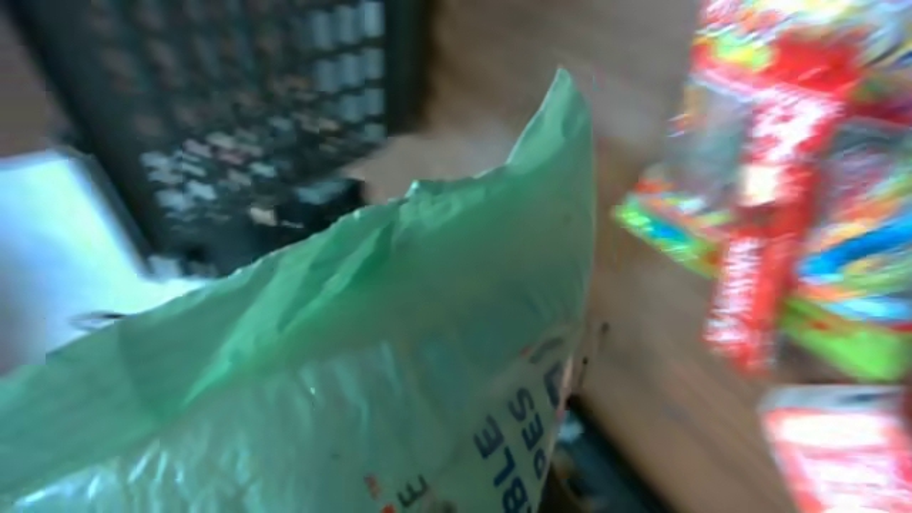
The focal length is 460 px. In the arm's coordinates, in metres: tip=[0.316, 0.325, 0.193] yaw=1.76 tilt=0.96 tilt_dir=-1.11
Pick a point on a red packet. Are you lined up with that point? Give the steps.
Red packet: pixel (805, 84)
Going straight down, the gripper lands at: (809, 191)
Offset right in the image ≈ -0.015 m
Offset up in the image ≈ 0.037 m
Image right, in the arm's axes = (cos(yaw), sin(yaw)) = (cos(1.76), sin(1.76)) = (-0.188, 0.982)
Image up, in the arm's axes = (-sin(yaw), cos(yaw)) = (-0.982, -0.188)
Move = offset right × image right + offset up × image up = -0.015 × (-0.188, 0.982) + 0.037 × (-0.982, -0.188) = (-0.034, -0.022) m
New position = tip + move = (0.316, 0.325) + (-0.034, -0.022) = (0.282, 0.303) m
Length of the move = √((-0.034)² + (-0.022)²) = 0.040 m
Lined up (within 0.02 m)? 0.040 ≥ 0.02, so no
